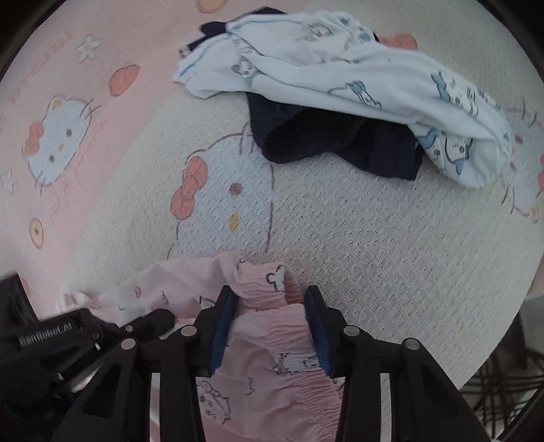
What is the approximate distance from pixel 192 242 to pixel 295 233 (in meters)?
0.081

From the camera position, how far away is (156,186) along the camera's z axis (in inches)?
6.84

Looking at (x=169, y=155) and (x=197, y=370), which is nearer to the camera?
(x=197, y=370)

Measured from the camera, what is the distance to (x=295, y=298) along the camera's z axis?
0.127 m

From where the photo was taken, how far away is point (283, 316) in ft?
0.347

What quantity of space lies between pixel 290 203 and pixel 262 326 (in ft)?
0.272

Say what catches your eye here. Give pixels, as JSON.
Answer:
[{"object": "dark garment", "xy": [340, 146]}]

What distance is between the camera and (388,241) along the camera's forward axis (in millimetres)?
125

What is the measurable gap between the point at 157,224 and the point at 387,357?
190 millimetres

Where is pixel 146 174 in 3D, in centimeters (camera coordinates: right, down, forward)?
(-12.7, -5.8, 17.9)

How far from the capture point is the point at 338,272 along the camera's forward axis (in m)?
0.131

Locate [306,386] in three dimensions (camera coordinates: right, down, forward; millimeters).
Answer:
(21, 97, 105)

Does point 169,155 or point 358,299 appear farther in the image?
point 169,155

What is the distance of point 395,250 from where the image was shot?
0.123 metres

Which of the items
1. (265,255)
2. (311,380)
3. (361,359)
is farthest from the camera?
(265,255)

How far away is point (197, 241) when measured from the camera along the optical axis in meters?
0.156

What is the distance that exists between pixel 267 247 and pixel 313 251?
3.1 cm

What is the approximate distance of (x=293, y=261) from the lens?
0.138 meters
